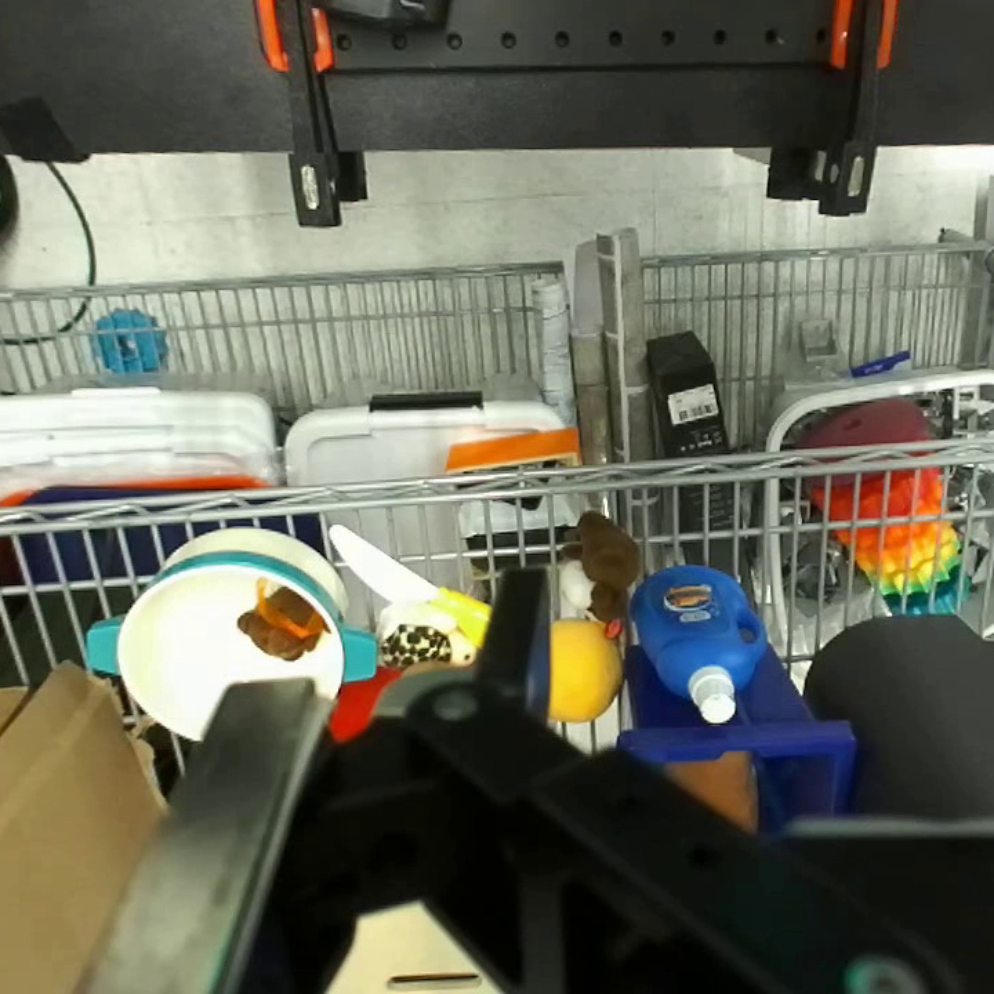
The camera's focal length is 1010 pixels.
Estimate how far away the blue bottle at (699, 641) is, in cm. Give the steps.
Actual size ≈ 7.0 cm
Endpoints: (654, 667), (753, 612)
Apparent size = √((753 − 654)² + (667 − 612)²) = 113 px
Depth = focal length × actual size / apparent size = 1010 × 7.0 / 113 = 62.6 cm
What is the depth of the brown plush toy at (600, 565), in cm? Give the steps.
Actual size ≈ 5.8 cm
Endpoints: (583, 613), (615, 525)
Apparent size = √((615 − 583)² + (613 − 525)²) = 94 px
Depth = focal length × actual size / apparent size = 1010 × 5.8 / 94 = 62.3 cm
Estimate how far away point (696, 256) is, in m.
1.190
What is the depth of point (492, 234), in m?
1.254
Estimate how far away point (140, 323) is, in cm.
119.4
